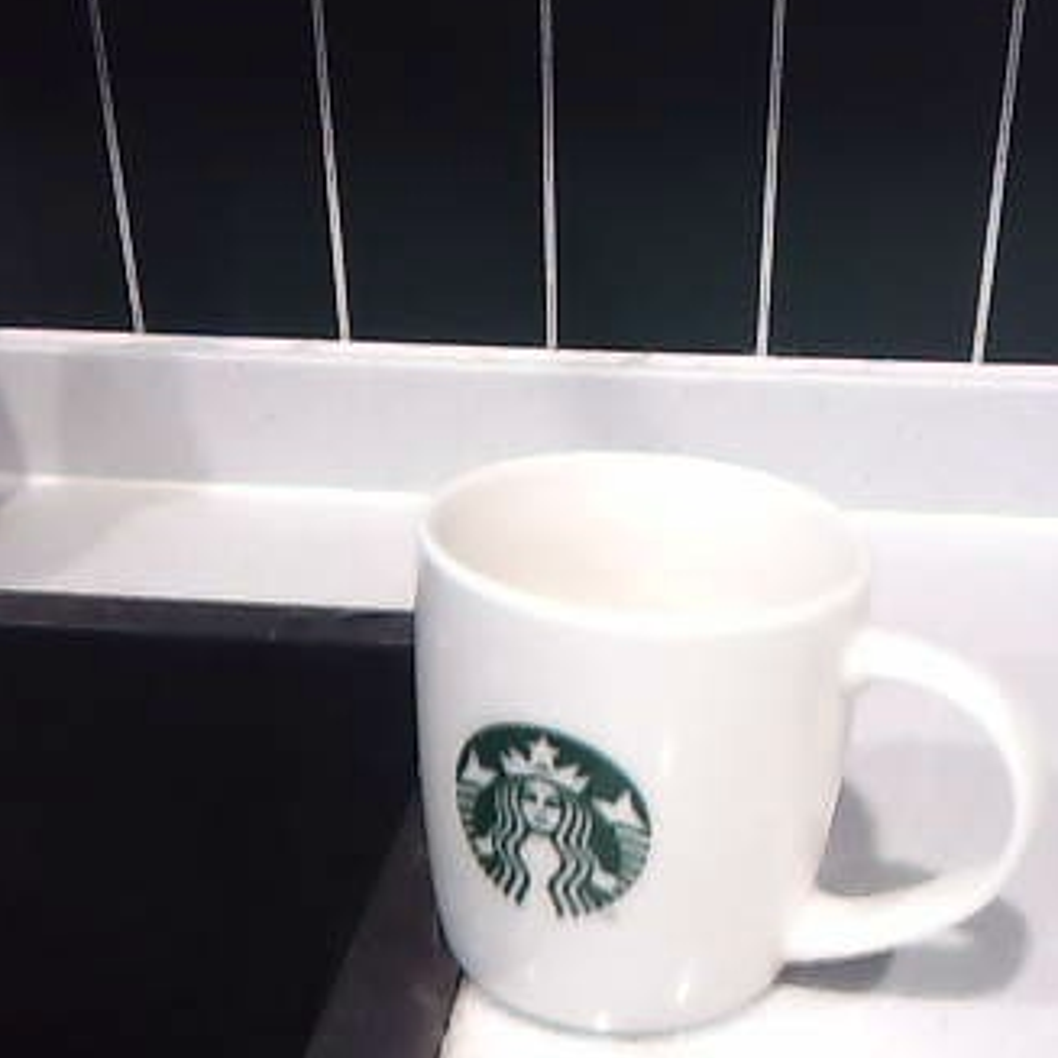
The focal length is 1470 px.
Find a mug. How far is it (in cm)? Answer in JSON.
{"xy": [645, 642], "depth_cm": 24.6}
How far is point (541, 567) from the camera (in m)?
0.309
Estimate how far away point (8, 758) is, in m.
0.459
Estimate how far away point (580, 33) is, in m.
0.492
